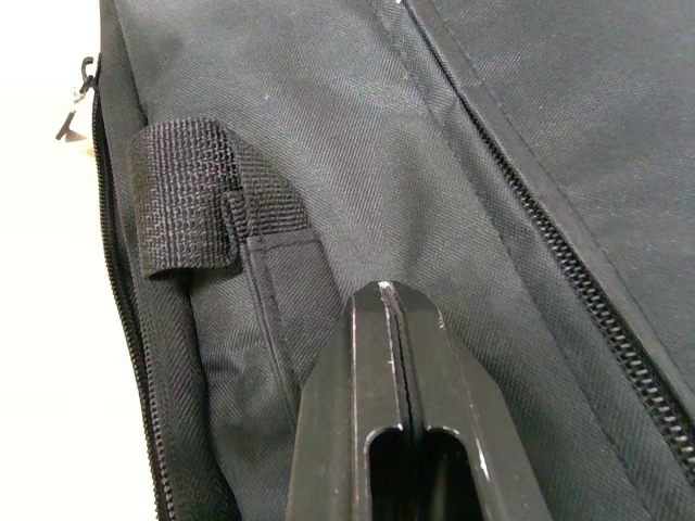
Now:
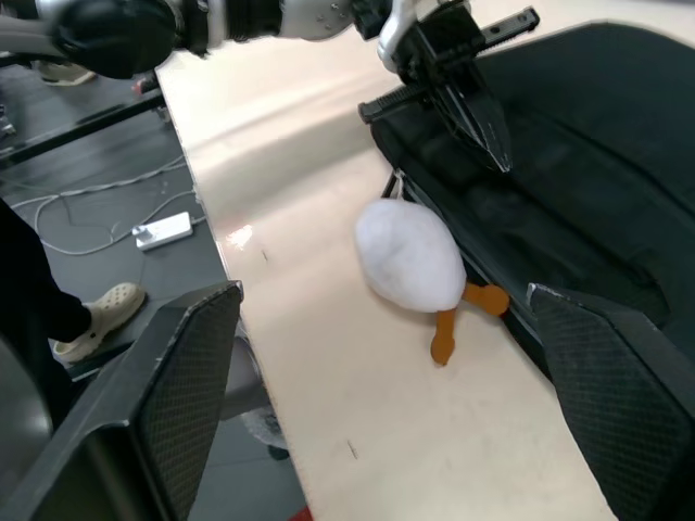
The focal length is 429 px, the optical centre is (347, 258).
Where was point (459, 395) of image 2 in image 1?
out of view
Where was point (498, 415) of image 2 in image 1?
out of view
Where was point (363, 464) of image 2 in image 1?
out of view
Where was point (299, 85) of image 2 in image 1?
out of view
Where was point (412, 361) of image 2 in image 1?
out of view
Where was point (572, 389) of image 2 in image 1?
on the gripper
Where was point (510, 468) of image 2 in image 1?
out of view
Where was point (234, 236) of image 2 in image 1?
out of view
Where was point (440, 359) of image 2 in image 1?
out of view
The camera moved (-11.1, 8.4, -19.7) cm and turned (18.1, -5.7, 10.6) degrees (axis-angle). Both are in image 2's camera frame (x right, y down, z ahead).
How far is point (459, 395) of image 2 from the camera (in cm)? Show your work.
In image 1: out of view, so can't triangulate
Depth ≈ 24.1 cm
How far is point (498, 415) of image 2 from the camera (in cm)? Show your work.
In image 1: out of view, so can't triangulate
Depth ≈ 23.1 cm
